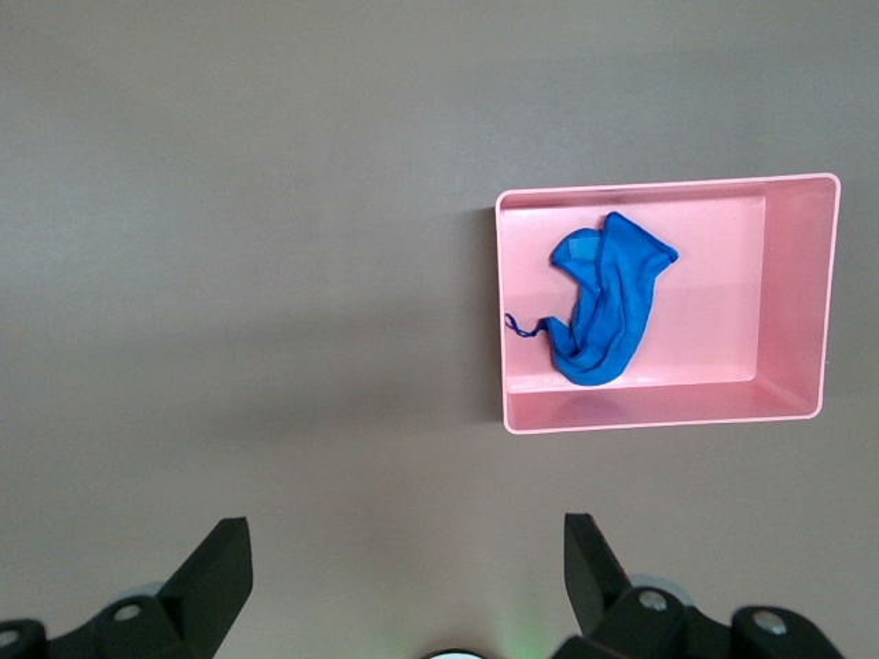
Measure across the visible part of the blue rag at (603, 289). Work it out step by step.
Actual size ~ 17.6 cm
Edges: (552, 360), (646, 232)
Size in pixels = sqrt((646 - 552)**2 + (360 - 232)**2) = 159 px
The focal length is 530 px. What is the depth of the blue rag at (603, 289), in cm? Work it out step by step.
Depth = focal length * actual size / size in pixels = 530 * 17.6 / 159 = 58.7 cm
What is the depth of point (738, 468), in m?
0.651
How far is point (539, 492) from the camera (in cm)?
66.0
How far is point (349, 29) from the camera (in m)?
0.559
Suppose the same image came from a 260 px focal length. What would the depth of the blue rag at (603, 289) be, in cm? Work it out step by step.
Depth = focal length * actual size / size in pixels = 260 * 17.6 / 159 = 28.8 cm
